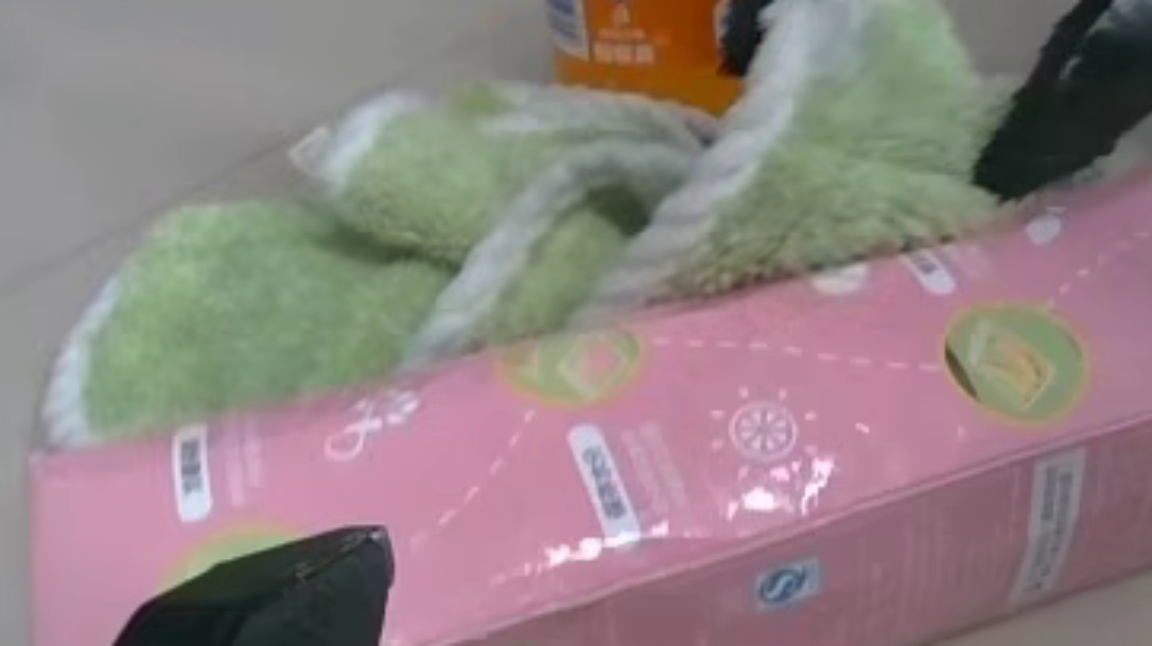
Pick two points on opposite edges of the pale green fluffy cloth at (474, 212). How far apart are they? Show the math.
True span ≈ 19.6 cm
Endpoints: (91, 307), (991, 86)
Span in the image = sqrt((991 - 91)^2 + (307 - 86)^2) = 927 px
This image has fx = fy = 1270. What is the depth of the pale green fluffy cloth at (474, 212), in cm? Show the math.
Depth = focal length * true span / span in the image = 1270 * 19.6 / 927 = 26.9 cm
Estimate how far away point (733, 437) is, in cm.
17.9
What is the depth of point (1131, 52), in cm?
20.6
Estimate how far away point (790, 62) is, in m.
0.22
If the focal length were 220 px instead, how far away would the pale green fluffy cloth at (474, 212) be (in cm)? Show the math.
Depth = focal length * true span / span in the image = 220 * 19.6 / 927 = 4.7 cm
